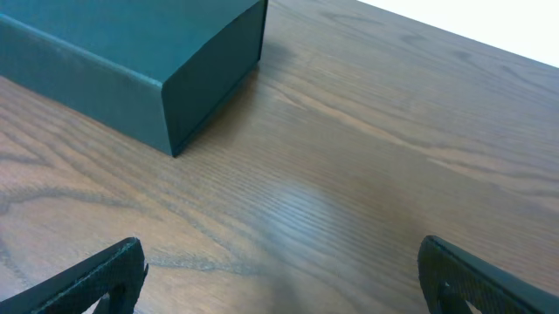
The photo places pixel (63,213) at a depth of 20.8 cm.
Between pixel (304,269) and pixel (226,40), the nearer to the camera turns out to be pixel (304,269).
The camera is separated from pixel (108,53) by 19.9 cm.
